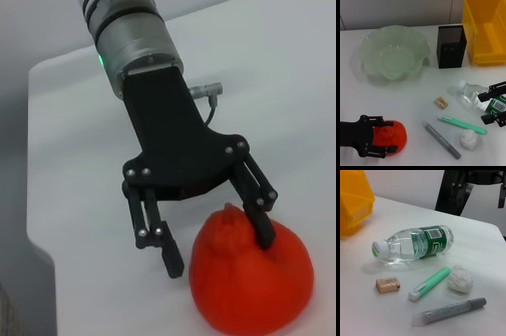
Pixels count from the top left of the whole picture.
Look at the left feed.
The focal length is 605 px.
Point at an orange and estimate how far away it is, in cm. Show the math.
Location: (251, 277)
Opposite edges: (192, 255), (309, 300)
Apparent span = √((309 - 192)² + (300 - 255)²) = 125 px
Actual span ≈ 8.0 cm
Distance = focal length × actual span / apparent span = 605 × 8.0 / 125 = 38.7 cm
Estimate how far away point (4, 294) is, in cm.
170.7
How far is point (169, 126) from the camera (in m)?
0.42
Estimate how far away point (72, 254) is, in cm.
51.1
